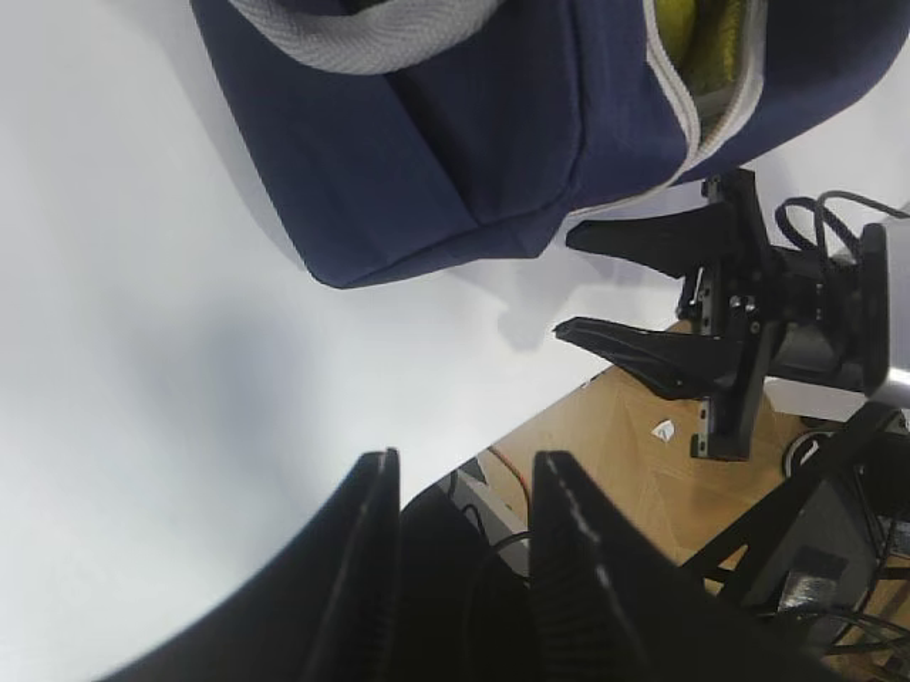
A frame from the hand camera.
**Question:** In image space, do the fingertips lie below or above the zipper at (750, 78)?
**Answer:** In the shot, the fingertips are below the zipper at (750, 78).

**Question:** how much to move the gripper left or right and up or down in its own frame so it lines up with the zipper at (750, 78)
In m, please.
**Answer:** The gripper should go 0.093 metres right and 0.063 metres up.

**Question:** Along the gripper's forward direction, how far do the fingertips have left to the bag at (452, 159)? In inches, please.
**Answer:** Something like 4.3 inches.

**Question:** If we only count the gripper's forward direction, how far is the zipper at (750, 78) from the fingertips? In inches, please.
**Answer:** 5.6 inches ahead.

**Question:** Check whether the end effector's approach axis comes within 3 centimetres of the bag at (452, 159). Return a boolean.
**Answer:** false

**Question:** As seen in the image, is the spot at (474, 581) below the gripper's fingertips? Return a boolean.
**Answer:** True.

